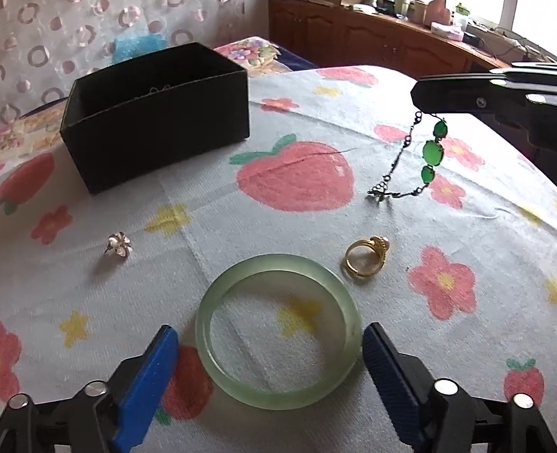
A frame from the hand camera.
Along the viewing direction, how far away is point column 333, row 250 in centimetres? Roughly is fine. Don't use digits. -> Fifteen centimetres
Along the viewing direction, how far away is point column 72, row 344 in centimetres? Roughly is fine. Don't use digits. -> Eleven centimetres
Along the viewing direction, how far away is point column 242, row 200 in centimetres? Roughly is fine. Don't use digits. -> Seventeen centimetres
